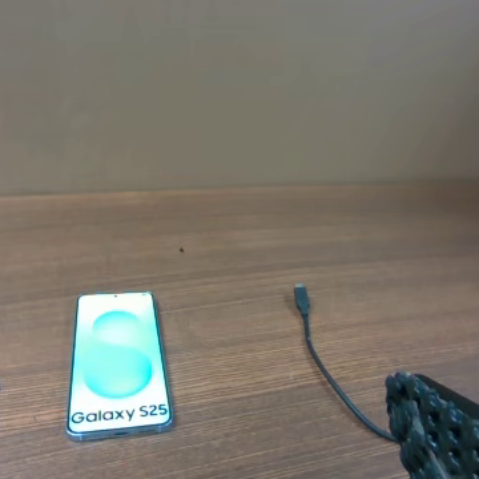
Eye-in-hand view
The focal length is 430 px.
measured depth of the phone near (117, 406) (metres):
0.292
required jaw opening for the phone near (117, 406) (metres):
0.068
